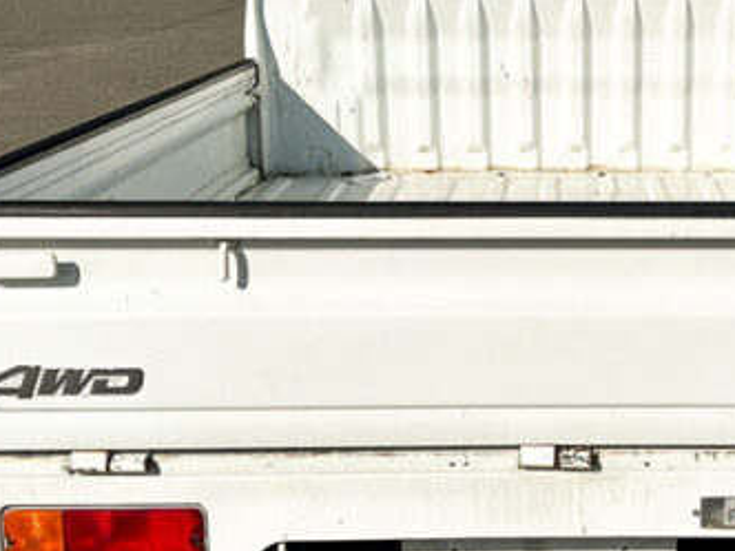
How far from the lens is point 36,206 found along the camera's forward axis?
2.68 metres

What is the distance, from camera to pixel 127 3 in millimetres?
24909

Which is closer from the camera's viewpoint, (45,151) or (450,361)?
(450,361)

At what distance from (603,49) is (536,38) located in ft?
0.76

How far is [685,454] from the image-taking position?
2739mm

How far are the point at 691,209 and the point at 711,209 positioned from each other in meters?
0.04

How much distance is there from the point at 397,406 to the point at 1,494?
2.44 ft

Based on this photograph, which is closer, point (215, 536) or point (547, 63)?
point (215, 536)

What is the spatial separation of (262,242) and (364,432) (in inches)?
15.7

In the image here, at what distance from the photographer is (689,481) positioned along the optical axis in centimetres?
273

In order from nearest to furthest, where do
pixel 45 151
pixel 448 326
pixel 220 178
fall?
pixel 448 326, pixel 45 151, pixel 220 178

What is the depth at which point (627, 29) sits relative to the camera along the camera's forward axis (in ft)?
16.4

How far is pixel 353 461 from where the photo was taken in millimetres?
2795

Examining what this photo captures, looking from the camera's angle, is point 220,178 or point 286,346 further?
point 220,178

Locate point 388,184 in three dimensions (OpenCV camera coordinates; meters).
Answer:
(0.07, -0.30, 4.99)

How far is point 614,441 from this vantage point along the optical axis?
2731mm

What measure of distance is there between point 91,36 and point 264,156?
14534 millimetres

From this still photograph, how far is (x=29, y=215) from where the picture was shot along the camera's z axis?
2.67 m

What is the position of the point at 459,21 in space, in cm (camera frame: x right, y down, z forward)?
(31, -87, 506)

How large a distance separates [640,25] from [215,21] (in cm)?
1668

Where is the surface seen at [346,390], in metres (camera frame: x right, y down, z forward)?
(-0.03, 0.21, 2.74)

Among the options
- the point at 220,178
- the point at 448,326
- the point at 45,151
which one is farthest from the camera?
the point at 220,178

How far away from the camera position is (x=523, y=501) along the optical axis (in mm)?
2773
